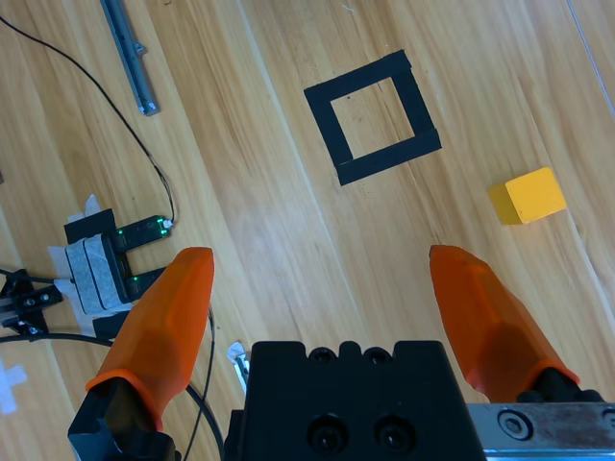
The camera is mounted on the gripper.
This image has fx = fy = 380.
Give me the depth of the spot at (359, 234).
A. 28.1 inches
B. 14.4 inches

B

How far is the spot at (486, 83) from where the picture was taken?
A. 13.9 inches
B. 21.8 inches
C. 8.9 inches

A

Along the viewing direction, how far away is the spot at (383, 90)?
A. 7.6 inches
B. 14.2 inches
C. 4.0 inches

B

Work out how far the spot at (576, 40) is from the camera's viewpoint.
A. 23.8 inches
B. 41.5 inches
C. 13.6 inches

C

